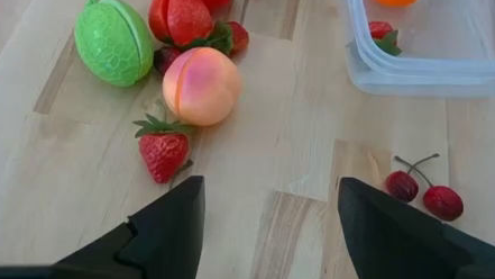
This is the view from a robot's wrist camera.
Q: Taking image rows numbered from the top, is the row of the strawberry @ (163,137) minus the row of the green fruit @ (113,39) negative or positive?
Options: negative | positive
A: positive
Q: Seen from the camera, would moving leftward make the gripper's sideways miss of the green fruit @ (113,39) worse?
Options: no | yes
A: no
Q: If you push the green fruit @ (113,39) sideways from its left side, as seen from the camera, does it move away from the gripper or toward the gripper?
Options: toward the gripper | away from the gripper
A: toward the gripper
